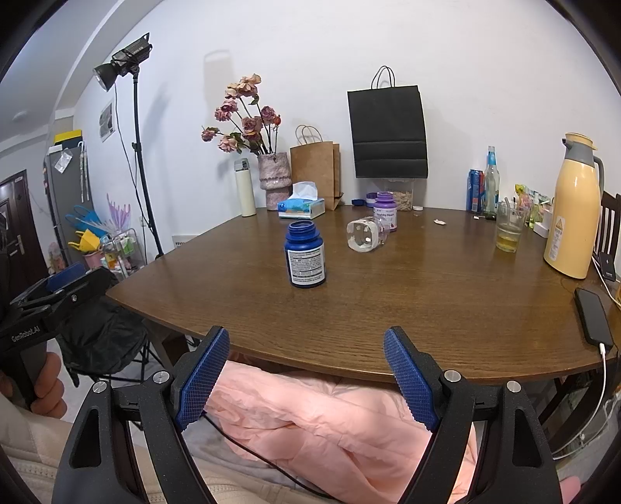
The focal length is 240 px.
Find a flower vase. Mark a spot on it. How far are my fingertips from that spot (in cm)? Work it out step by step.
Where the fingertips would meet: at (308, 329), depth ≈ 12.9 cm
Flower vase: at (274, 180), depth ≈ 88.7 cm
Forward = object depth - fingertip depth = 88.7 - 12.9 = 75.8 cm
Right of the fingertips ≈ -12.4 cm
Down from the fingertips ≈ -35.9 cm
Total distance = sqrt(forward^2 + right^2 + down^2) = sqrt(75.8^2 + (-12.4)^2 + (-35.9)^2) = 84.8 cm
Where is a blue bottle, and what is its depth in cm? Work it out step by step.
Position in the image: (305, 255)
Opposite edges: (285, 255), (324, 253)
Size in pixels = sqrt((324 - 285)^2 + (255 - 253)^2) = 39 px
True size ≈ 6.0 cm
Distance = focal length * true size / size in pixels = 240 * 6.0 / 39 = 36.9 cm
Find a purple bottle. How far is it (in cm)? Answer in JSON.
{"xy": [385, 211], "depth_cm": 55.5}
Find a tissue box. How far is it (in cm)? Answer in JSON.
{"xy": [302, 206], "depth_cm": 74.8}
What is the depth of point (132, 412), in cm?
5.1
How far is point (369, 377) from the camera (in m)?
0.217
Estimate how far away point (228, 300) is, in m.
0.366
